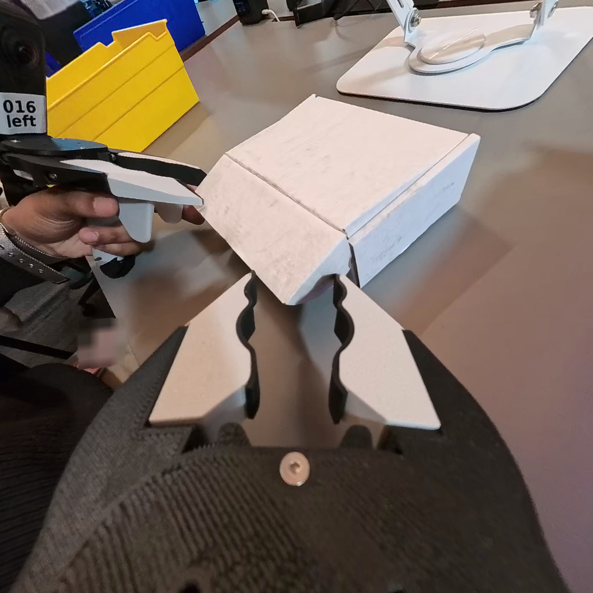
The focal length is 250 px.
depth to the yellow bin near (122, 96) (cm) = 36.9
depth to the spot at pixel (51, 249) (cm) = 24.0
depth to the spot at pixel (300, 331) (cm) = 18.4
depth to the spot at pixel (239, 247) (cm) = 16.7
